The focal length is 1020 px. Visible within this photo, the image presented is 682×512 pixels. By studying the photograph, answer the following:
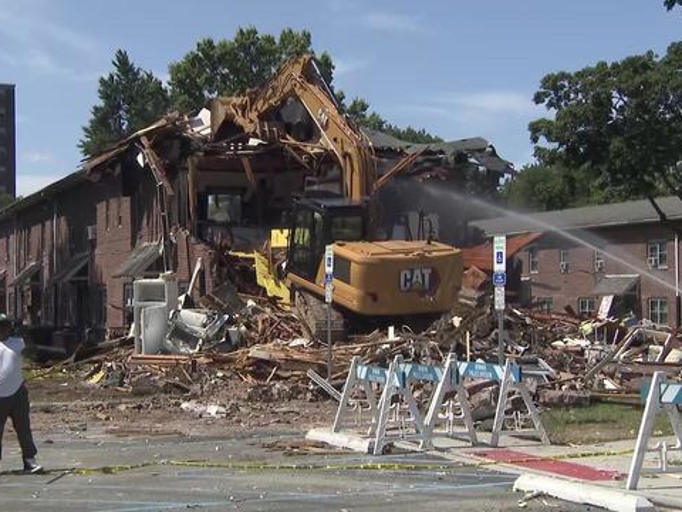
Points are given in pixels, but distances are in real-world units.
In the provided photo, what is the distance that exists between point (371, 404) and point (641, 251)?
4216cm

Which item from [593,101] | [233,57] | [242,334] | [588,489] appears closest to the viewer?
[588,489]

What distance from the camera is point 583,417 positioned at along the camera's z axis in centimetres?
1477

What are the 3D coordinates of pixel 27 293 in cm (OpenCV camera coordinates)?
(-1625, 195, 5246)

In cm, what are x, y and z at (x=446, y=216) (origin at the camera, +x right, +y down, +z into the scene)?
(293, -108, 2849)

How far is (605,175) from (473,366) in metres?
29.6

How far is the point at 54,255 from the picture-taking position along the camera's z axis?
47.2 m

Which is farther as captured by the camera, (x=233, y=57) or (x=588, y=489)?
(x=233, y=57)

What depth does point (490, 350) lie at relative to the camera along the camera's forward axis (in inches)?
774

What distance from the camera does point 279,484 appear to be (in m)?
9.78

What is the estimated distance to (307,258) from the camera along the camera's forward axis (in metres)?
22.1

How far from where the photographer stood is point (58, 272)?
4518cm

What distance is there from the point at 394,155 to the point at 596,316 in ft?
24.9

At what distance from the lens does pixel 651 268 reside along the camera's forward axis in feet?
169

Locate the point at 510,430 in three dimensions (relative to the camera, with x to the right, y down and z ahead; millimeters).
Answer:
(2244, 2303, 13617)

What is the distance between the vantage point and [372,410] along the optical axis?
44.9 ft

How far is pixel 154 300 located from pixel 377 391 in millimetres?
9257

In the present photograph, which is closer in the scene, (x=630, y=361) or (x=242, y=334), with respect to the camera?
(x=630, y=361)

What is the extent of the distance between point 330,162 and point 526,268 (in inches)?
1397

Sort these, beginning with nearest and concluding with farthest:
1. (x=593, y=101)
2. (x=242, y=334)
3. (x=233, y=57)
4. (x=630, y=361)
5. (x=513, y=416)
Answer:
(x=513, y=416) < (x=630, y=361) < (x=242, y=334) < (x=593, y=101) < (x=233, y=57)

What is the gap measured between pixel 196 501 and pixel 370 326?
41.5ft

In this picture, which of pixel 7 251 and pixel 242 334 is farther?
pixel 7 251

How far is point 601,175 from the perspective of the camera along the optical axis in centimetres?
4038
